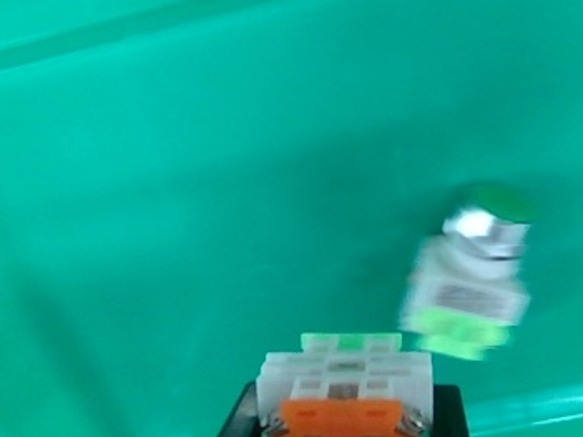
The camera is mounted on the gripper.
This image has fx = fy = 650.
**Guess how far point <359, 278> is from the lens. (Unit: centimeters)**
26.3 centimeters

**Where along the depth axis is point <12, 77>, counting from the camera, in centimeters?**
23.9 centimeters

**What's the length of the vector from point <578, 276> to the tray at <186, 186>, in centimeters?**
16.0 centimeters

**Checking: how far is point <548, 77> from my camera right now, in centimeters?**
21.2 centimeters

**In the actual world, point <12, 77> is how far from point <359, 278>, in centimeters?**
14.7 centimeters

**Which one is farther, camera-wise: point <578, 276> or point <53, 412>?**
point <53, 412>

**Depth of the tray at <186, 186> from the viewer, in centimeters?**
25.2 centimeters

